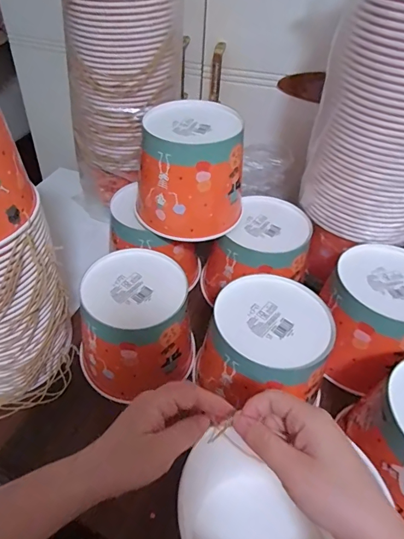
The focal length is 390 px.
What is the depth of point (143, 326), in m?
0.445
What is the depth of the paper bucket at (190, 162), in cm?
53.8
